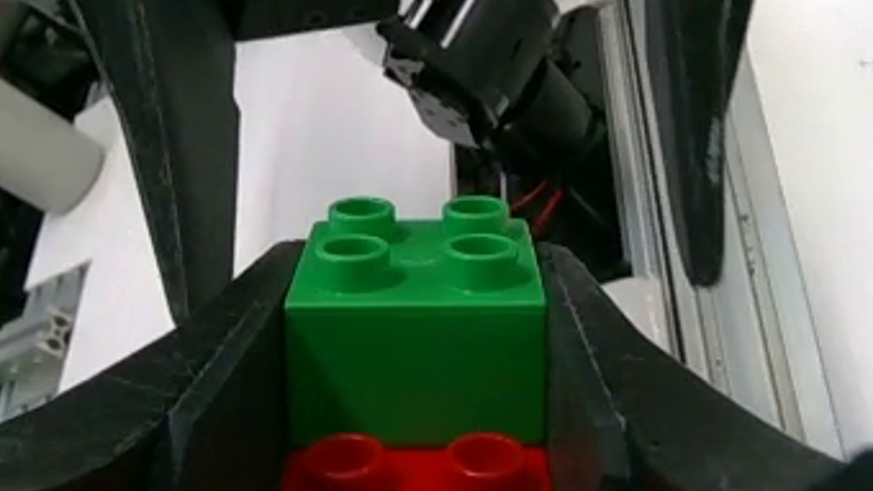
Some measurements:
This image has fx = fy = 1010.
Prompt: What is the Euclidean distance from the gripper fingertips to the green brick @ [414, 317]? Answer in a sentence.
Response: It measures 33 mm.

